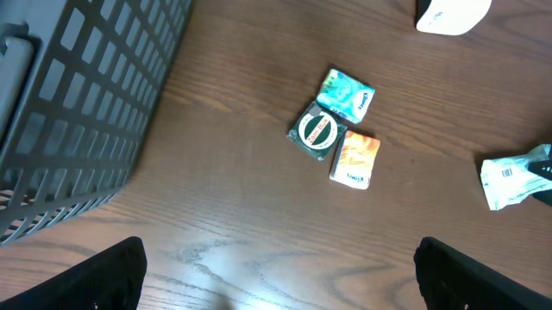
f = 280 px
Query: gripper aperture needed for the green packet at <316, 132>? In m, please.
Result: Roughly 0.063 m.
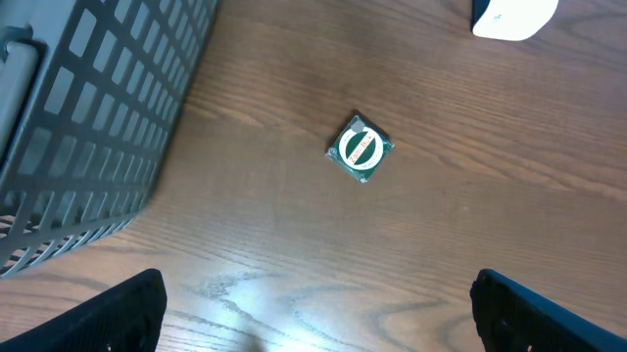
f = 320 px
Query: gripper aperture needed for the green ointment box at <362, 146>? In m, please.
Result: Roughly 0.064 m.
